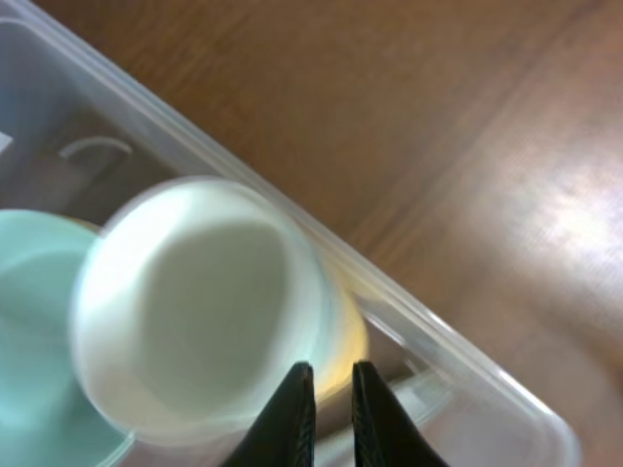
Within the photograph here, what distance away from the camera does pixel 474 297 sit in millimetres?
280

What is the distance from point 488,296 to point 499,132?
114 millimetres

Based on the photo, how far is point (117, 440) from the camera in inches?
7.58

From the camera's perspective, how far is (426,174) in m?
0.279

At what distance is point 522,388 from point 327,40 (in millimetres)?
270

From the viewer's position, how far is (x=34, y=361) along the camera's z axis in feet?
0.740

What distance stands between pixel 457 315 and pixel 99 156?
24.7 centimetres

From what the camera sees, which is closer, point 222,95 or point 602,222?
point 222,95

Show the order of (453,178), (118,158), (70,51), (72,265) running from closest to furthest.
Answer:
1. (70,51)
2. (72,265)
3. (118,158)
4. (453,178)

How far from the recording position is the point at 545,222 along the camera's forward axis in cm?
28.7

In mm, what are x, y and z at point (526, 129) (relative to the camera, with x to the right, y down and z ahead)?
(152, -74, 288)

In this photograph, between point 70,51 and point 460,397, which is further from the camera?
point 460,397

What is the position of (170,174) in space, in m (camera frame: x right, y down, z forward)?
(-0.085, -0.036, 0.262)

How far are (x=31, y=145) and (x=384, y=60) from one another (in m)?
0.222

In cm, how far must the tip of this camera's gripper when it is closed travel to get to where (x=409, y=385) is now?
19.7

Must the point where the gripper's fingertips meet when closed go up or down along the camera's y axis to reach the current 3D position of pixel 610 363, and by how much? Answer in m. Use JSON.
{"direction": "down", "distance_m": 0.060}

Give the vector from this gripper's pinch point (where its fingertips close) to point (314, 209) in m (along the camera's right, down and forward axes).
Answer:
(-0.003, -0.049, 0.176)

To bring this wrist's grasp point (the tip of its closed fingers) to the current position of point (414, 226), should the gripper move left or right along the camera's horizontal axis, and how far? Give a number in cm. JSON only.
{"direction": "right", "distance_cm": 6.4}

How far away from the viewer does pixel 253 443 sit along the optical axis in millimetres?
61

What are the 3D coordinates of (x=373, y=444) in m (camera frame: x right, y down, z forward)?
(0.009, 0.031, 0.060)

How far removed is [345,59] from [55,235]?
19.8cm

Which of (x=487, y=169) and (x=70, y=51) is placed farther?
(x=487, y=169)

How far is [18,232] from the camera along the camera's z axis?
201 millimetres

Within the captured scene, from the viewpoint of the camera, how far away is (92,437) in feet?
0.667

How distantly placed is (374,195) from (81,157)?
179 millimetres

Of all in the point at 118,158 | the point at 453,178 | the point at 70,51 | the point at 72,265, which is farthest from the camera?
the point at 453,178

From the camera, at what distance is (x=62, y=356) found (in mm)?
229
